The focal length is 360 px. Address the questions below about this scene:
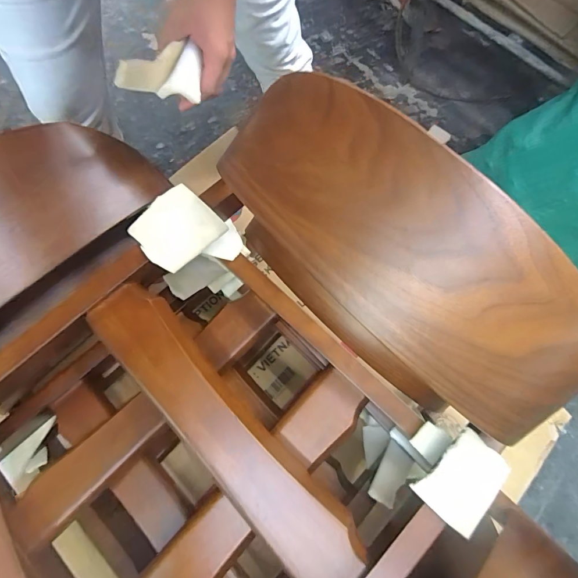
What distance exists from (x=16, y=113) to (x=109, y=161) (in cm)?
96.2

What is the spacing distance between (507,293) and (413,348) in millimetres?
92

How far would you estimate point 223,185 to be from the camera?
52.3 centimetres

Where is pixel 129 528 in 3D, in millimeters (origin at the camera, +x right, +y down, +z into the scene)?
(-278, 420, 707)

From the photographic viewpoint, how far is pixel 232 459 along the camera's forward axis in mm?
457

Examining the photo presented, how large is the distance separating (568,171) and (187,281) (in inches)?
27.28

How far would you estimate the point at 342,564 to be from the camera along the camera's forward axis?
416 millimetres

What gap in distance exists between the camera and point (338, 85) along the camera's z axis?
322 millimetres

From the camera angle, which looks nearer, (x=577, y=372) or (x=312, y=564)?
(x=577, y=372)

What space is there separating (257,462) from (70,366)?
39.7cm

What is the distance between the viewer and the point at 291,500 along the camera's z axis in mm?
440

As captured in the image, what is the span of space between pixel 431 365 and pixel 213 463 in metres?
0.292

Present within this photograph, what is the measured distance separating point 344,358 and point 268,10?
0.562 metres

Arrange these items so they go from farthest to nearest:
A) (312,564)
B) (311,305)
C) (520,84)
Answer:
(520,84), (311,305), (312,564)

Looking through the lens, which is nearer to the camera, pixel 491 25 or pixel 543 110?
pixel 543 110

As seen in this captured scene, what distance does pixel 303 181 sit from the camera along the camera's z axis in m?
0.337

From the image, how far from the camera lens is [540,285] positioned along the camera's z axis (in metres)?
0.270

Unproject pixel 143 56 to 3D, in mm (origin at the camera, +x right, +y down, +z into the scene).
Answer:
(-527, -856, 1326)

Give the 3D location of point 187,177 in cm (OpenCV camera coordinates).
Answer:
(-29.0, -32.8, 106.4)

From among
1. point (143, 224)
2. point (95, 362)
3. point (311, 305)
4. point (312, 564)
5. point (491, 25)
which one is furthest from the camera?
point (491, 25)

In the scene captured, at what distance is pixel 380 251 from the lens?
316 millimetres

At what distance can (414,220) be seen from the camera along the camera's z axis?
0.294 meters

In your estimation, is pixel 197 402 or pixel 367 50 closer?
pixel 197 402
